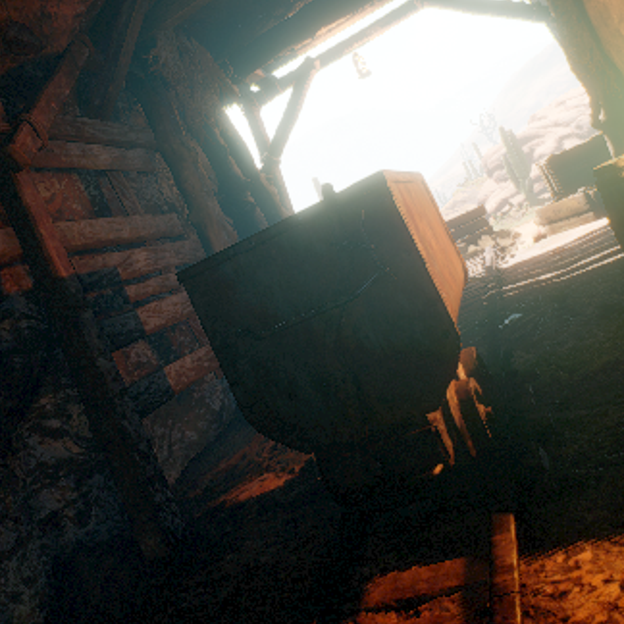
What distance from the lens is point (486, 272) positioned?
8240mm

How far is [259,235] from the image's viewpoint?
2.57 m

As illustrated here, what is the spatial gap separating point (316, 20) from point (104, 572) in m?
6.66

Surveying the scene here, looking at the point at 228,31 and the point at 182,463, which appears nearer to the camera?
the point at 182,463

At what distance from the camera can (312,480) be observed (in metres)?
4.21

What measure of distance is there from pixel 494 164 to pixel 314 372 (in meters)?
38.5

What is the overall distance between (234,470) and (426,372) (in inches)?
125

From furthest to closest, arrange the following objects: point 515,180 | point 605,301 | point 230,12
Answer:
point 515,180
point 230,12
point 605,301

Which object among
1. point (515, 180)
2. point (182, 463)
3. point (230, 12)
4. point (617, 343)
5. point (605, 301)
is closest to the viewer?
point (617, 343)

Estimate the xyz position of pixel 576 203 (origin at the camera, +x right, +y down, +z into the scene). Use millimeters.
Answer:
(3701, -1607, 8944)

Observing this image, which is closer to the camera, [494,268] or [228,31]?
[228,31]

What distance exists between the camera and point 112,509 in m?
4.95

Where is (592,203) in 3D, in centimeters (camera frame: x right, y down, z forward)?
(386, -159, 884)

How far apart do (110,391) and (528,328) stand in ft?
10.3

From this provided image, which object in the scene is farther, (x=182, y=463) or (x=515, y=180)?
(x=515, y=180)

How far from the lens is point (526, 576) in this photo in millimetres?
2182

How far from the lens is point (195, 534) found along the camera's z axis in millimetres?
4160

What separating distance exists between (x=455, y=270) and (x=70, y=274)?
8.17 feet

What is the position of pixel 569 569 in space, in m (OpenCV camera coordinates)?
(0.77, 0.76, 2.09)

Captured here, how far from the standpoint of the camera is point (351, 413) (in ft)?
8.45

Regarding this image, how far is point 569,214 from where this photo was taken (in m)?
9.18

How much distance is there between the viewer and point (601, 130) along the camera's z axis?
8450 millimetres

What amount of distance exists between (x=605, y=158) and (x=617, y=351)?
6285 mm
